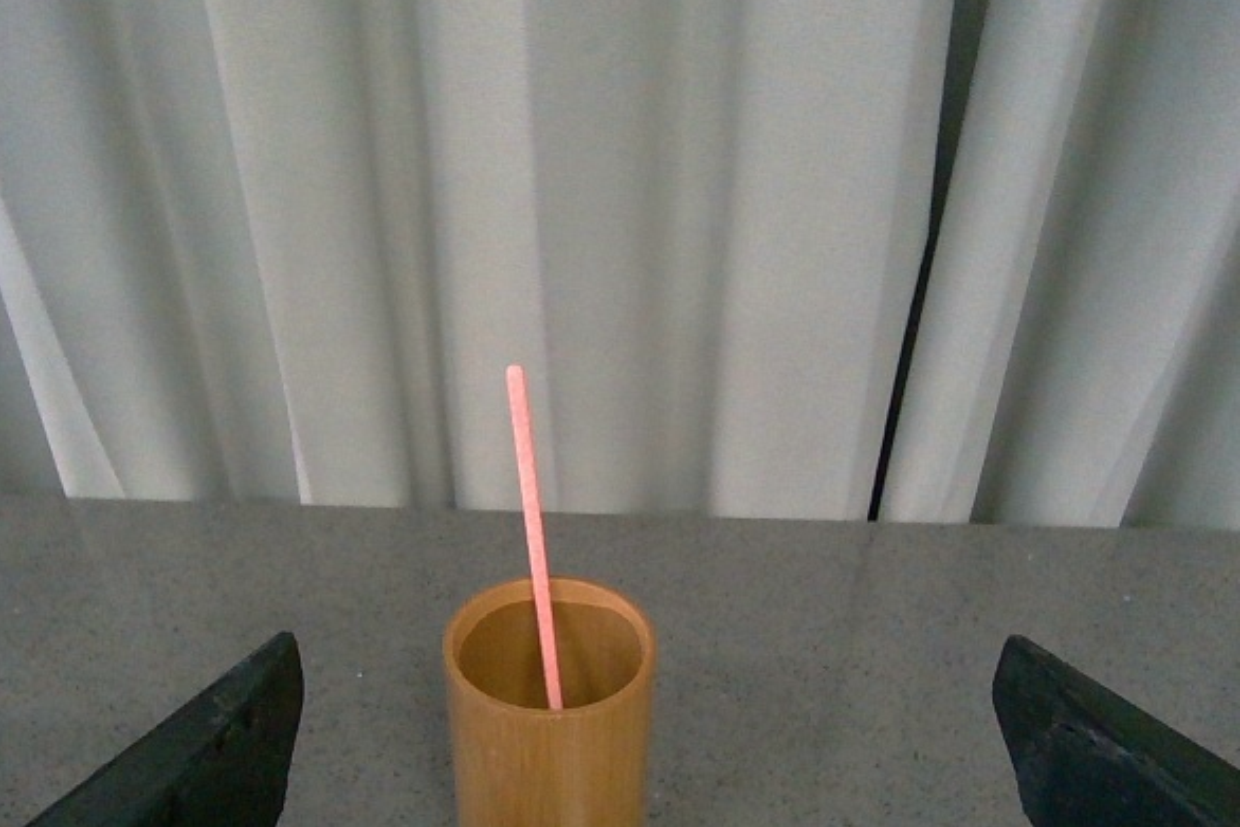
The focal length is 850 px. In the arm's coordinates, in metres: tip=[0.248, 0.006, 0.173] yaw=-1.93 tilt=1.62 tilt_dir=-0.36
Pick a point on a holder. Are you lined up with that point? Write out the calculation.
Holder: pixel (546, 779)
Where the gripper would land if it went straight down: below the image
Error right in the image ≈ -0.019 m
Error up in the image ≈ 0.140 m
Image right, in the arm's axes = (cos(yaw), sin(yaw)) = (cos(-1.93), sin(-1.93)) = (-0.352, -0.936)
Image up, in the arm's axes = (-sin(yaw), cos(yaw)) = (0.936, -0.352)
Move = error right * image right + error up * image up = -0.019 * (-0.352, -0.936) + 0.140 * (0.936, -0.352) = (0.138, -0.031) m
New position = tip + move = (0.248, 0.006) + (0.138, -0.031) = (0.386, -0.025) m
Length of the move = sqrt(0.138^2 + (-0.031)^2) = 0.141 m
Lined up (within 0.02 m)? 0.141 >= 0.02, so no
